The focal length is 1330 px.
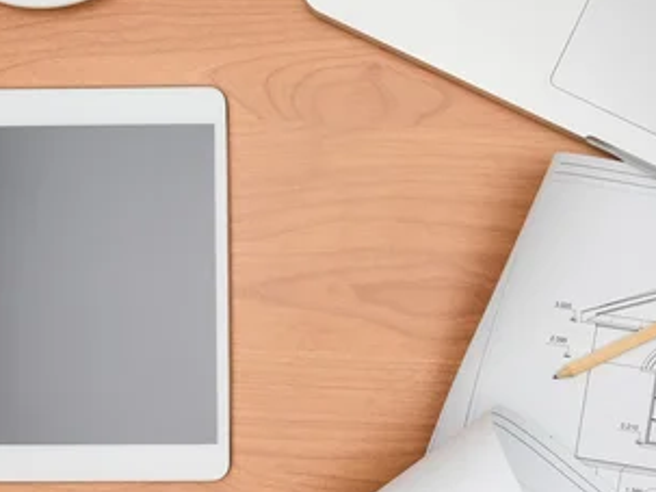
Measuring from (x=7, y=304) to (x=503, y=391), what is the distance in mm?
266

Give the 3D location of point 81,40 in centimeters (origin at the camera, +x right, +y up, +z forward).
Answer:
(-13, 11, 71)

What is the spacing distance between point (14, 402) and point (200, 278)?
0.12 meters

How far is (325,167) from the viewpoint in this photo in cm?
72

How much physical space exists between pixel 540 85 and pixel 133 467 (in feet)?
0.96

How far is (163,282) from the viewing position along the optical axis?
0.70 metres

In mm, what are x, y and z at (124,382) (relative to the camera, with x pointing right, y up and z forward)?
(-108, -73, 702)

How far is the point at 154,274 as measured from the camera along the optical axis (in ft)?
2.31

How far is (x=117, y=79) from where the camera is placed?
2.33 feet

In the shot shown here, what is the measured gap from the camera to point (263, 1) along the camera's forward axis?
0.72 m

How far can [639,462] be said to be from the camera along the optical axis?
697mm

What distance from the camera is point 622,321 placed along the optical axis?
705 millimetres

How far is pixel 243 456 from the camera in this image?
0.71m

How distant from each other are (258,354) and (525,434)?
15 centimetres

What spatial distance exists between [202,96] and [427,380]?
19 cm

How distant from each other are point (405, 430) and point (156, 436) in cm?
13

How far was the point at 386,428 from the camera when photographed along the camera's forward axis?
2.35ft

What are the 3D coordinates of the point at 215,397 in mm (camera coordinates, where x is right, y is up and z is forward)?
(-60, -81, 704)
